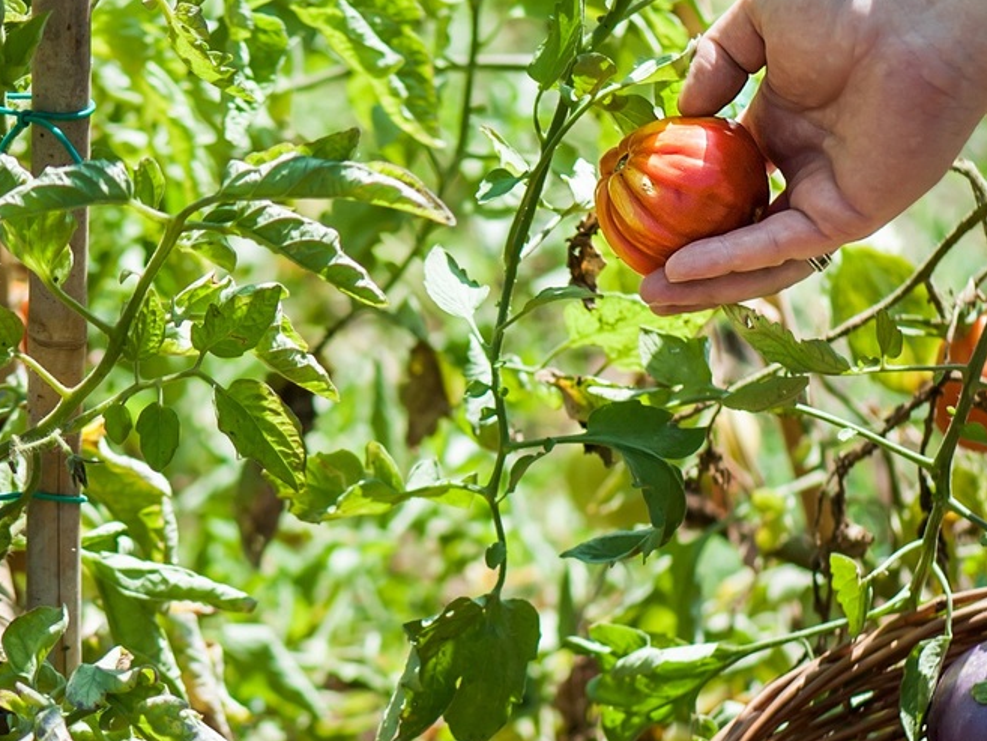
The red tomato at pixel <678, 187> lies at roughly 1146 mm from the camera.
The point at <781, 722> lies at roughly 1254 mm from the camera.
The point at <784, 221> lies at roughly 1159 mm from the camera.
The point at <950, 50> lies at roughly 1132 mm from the camera.
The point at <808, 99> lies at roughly 1213 mm from the camera.
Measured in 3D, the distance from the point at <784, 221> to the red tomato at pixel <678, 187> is 48 mm.
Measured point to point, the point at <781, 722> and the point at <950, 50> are 304 mm apart.
